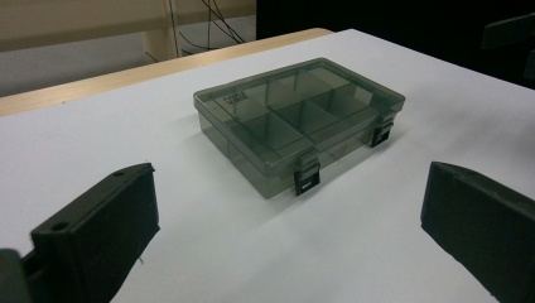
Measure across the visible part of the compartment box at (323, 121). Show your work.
Actual size ≈ 20.8 cm
Edge pixels: (221, 150), (404, 99)
Apparent size = √((404 − 221)² + (150 − 99)²) = 190 px
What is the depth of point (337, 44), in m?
0.564
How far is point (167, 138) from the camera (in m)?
0.301
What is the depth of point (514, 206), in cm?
6.2
